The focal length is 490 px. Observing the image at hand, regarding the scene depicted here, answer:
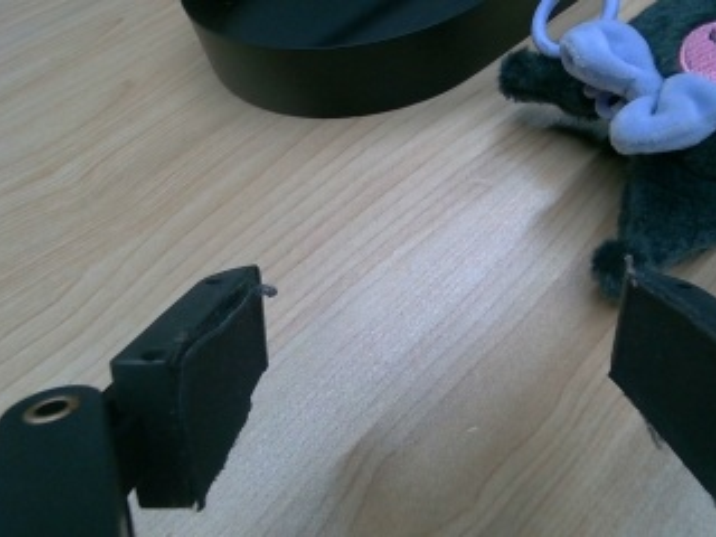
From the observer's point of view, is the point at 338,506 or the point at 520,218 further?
the point at 520,218

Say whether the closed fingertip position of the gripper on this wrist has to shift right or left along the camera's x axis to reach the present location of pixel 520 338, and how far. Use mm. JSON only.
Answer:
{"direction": "right", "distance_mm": 27}

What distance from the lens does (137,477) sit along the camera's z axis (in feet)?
0.231

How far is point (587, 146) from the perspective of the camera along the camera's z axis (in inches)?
6.61

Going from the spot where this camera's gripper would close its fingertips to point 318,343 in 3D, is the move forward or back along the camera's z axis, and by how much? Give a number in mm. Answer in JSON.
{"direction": "forward", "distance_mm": 32}

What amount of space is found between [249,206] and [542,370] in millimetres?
115

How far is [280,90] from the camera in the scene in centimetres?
19.5

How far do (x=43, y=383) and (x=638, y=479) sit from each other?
0.551 feet

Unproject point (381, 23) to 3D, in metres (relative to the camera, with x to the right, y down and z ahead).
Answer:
(0.011, -0.115, 0.228)

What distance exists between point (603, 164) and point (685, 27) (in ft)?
0.156

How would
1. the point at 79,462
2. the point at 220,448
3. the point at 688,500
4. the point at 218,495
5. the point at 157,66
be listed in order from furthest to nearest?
the point at 157,66 > the point at 218,495 > the point at 688,500 > the point at 220,448 > the point at 79,462

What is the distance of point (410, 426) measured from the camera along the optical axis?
0.126 m

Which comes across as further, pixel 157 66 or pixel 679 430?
pixel 157 66

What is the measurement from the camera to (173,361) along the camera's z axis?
68 millimetres

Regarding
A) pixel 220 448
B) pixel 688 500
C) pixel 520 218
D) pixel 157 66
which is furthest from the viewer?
pixel 157 66

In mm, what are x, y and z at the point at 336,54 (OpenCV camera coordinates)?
(-7, -77, 177)

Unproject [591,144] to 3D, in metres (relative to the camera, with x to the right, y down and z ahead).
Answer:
(0.084, -0.045, 0.168)

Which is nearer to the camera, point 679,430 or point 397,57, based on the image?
point 679,430

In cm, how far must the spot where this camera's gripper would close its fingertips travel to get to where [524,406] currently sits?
3.9

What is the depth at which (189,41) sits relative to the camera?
9.93 inches

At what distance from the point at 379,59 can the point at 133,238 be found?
11.1 centimetres

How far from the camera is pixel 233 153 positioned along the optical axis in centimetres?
19.8

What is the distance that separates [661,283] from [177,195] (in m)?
0.166

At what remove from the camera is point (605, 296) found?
0.135 m

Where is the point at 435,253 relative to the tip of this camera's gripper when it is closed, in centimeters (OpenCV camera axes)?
(0.7, -1.2, 4.2)

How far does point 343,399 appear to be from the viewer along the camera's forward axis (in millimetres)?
133
